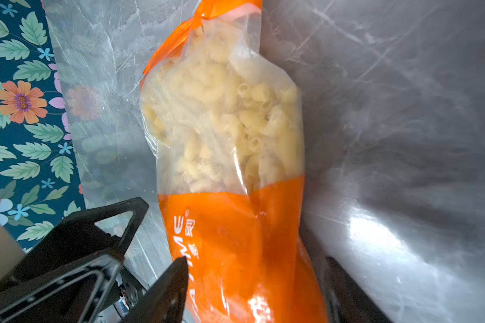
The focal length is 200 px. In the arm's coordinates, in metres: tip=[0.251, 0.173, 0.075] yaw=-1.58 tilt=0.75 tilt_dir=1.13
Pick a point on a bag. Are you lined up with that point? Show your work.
Bag: pixel (232, 243)
Where the gripper would land, going straight down: (276, 243)
Error right in the picture ≈ -0.025 m
Error up in the picture ≈ -0.005 m
Picture right, in the arm's axes = (cos(yaw), sin(yaw)) = (cos(-1.58), sin(-1.58)) = (-0.009, -1.000)
Picture up, in the arm's axes = (-sin(yaw), cos(yaw)) = (1.000, -0.009)
Move = error right · picture right + error up · picture up = -0.025 · (-0.009, -1.000) + (-0.005) · (1.000, -0.009) = (-0.005, 0.025) m
Goal = tip + move = (0.251, 0.173) + (-0.005, 0.025) = (0.246, 0.198) m
Distance to move = √((-0.005)² + 0.025²) = 0.025 m
Lined up (within 0.02 m)? 0.025 ≥ 0.02, so no
